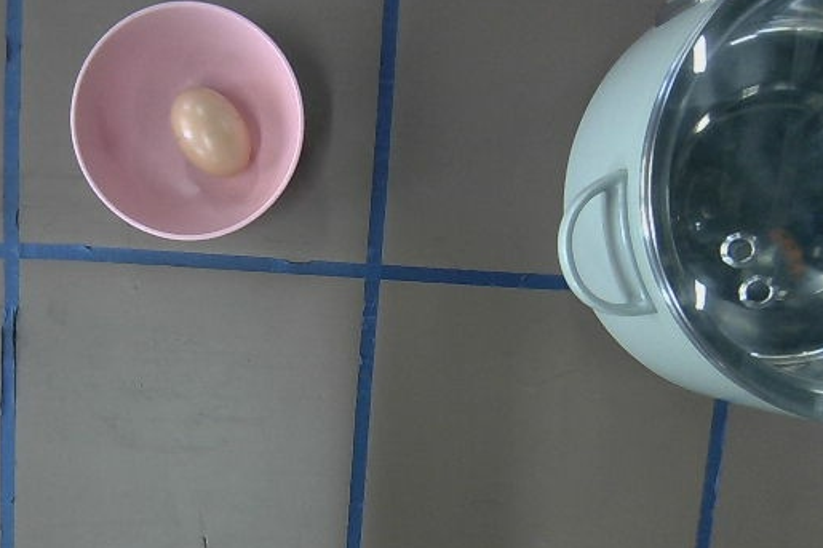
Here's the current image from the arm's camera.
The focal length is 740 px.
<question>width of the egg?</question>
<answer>~4.2 cm</answer>
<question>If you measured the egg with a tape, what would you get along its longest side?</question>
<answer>~5.9 cm</answer>
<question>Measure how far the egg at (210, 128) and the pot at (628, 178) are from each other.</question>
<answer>~24.9 cm</answer>
